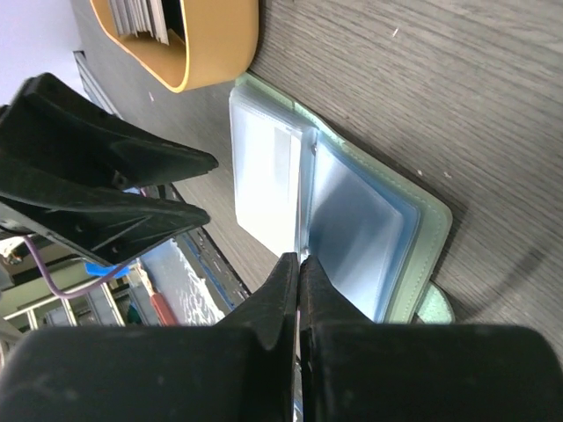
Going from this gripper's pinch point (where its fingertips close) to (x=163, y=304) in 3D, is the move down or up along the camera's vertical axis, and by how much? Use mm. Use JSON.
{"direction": "down", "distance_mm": 189}

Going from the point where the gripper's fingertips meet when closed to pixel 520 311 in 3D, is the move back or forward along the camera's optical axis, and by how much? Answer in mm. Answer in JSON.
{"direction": "back", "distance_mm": 23}

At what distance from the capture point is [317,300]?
9.4 cm

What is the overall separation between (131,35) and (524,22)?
0.256 m

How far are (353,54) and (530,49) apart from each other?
6.9cm

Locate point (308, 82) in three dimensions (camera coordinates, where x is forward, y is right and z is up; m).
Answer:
(0.181, 0.013, 0.061)

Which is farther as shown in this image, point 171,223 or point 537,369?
point 171,223

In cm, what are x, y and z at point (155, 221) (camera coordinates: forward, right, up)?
(25.5, -8.2, -0.7)

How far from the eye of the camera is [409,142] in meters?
0.142

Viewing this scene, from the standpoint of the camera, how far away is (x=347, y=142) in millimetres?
165

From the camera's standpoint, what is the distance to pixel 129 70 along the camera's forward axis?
0.448 metres

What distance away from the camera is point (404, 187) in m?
0.143

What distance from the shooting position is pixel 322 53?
166mm

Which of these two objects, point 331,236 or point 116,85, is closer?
point 331,236

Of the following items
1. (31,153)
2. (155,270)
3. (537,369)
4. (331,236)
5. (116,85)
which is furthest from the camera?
(155,270)

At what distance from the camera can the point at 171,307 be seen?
0.816 meters

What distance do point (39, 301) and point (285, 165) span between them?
483.2cm

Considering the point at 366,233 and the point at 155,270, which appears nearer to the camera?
the point at 366,233

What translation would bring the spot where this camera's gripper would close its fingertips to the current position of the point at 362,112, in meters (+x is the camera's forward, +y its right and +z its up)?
(0.009, 0.027, 0.061)

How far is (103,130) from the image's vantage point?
0.844ft

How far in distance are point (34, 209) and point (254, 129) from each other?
137mm

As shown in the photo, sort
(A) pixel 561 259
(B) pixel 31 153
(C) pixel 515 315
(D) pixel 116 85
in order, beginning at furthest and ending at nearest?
(D) pixel 116 85 → (B) pixel 31 153 → (C) pixel 515 315 → (A) pixel 561 259

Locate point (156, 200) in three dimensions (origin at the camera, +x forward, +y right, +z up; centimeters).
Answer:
(24.6, -7.9, 0.7)

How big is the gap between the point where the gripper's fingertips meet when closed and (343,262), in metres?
0.042

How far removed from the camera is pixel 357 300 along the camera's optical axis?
0.597 feet

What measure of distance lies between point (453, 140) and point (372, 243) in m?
0.054

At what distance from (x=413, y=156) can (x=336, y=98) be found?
0.154ft
